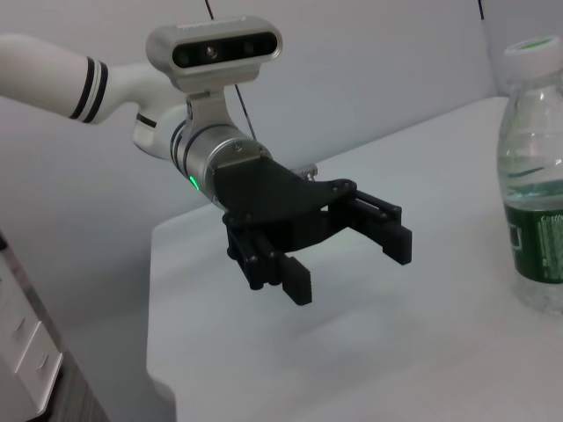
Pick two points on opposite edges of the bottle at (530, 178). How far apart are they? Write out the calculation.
Real size ≈ 17.9 cm
Endpoints: (530, 40), (530, 305)
Size in the image = 305 - 40 = 265 px
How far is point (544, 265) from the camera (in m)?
0.344
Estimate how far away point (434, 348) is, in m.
0.372
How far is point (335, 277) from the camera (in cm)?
50.6
